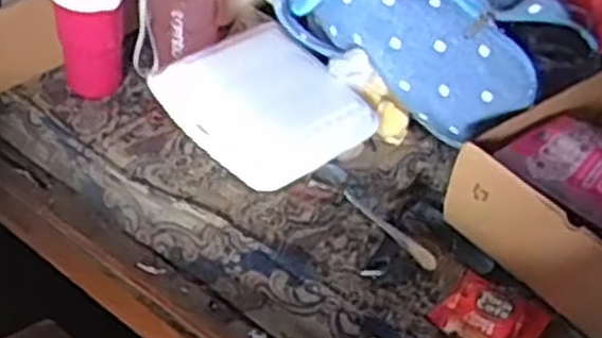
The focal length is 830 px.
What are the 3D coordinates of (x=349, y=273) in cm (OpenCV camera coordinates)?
(4.5, 9.6, 75.3)

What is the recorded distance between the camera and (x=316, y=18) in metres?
0.89

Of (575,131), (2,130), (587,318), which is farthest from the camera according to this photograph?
(2,130)

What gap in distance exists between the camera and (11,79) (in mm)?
877

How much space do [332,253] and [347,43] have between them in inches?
8.79

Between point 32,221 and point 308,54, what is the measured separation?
1.125 ft

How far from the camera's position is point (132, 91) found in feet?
3.01

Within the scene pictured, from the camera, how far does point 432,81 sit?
82.6cm

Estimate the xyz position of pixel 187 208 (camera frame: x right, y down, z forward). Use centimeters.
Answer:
(-10.9, 3.8, 79.4)

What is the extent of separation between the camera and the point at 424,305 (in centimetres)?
73.6

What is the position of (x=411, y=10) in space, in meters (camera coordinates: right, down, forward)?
(0.107, -0.153, 0.819)

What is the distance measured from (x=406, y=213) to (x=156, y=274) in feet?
0.83

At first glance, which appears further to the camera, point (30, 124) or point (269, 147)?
point (30, 124)

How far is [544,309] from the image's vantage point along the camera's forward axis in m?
0.74

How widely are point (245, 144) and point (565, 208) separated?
0.967ft

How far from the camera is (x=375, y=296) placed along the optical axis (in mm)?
733

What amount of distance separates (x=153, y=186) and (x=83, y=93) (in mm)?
159

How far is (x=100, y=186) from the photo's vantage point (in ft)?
2.74

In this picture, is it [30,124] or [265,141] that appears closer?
[265,141]

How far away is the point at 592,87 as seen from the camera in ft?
2.86

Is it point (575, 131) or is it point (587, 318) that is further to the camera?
point (575, 131)

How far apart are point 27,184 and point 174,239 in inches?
7.35

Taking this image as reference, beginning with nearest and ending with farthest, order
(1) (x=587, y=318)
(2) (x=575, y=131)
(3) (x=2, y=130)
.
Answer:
1. (1) (x=587, y=318)
2. (2) (x=575, y=131)
3. (3) (x=2, y=130)
